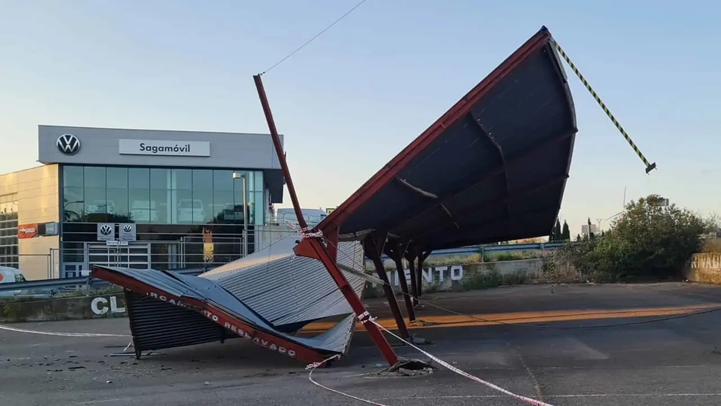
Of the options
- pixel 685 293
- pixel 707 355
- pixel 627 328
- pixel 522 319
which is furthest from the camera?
pixel 685 293

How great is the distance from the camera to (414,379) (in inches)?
343

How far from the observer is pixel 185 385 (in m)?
8.73

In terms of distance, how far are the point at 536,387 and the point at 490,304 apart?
12.6 meters

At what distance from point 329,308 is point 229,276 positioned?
8.42 feet

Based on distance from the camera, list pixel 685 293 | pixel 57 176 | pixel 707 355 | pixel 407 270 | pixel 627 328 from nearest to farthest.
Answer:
1. pixel 707 355
2. pixel 627 328
3. pixel 685 293
4. pixel 407 270
5. pixel 57 176

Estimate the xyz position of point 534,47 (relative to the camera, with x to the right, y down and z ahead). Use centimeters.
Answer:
(236, -210, 865)

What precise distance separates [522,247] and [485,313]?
16515mm

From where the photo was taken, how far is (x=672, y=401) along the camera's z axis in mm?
7102

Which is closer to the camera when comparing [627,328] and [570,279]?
[627,328]

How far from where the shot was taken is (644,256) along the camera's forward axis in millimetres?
29516

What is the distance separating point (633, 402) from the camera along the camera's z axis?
281 inches

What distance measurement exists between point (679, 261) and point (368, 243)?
21983mm

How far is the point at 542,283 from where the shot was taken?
29375 millimetres

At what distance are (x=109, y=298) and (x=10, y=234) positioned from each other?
28.3 metres

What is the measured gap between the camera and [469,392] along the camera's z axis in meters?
7.76

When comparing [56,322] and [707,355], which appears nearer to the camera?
[707,355]

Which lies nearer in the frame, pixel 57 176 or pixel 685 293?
pixel 685 293

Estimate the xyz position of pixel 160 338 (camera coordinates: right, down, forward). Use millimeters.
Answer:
(-3367, 2284, 10789)

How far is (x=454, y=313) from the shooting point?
59.4ft

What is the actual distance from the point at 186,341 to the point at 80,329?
721cm

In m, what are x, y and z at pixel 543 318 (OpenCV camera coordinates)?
(4.64, 2.92, 16.20)

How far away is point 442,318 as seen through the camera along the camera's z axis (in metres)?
17.0
